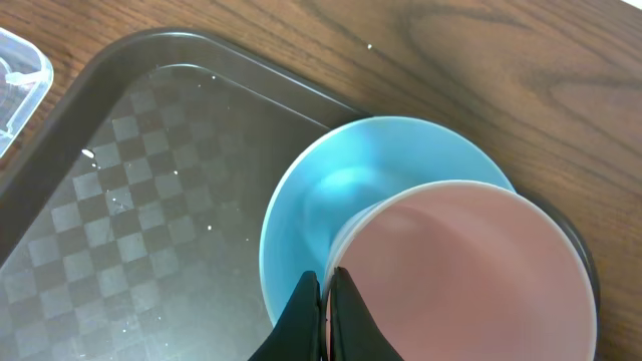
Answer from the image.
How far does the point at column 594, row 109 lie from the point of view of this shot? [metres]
0.231
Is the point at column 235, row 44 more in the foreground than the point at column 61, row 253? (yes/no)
No.
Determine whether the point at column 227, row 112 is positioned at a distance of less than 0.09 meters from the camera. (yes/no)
No.
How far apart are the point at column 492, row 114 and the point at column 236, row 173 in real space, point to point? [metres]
0.171
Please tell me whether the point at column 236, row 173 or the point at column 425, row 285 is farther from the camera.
point at column 236, row 173
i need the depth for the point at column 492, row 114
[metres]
0.217
